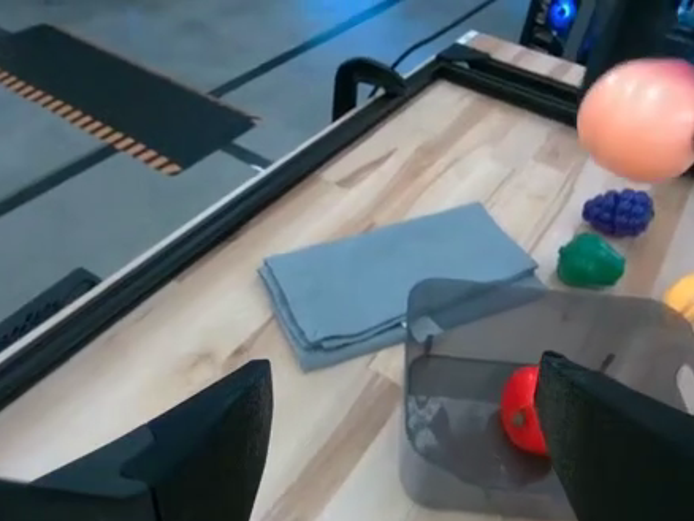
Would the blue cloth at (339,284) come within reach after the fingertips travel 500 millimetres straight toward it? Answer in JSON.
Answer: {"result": true}
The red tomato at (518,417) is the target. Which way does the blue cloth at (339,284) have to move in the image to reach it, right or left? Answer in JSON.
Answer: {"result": "right"}
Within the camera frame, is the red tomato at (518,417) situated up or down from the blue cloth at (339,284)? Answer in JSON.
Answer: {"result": "down"}
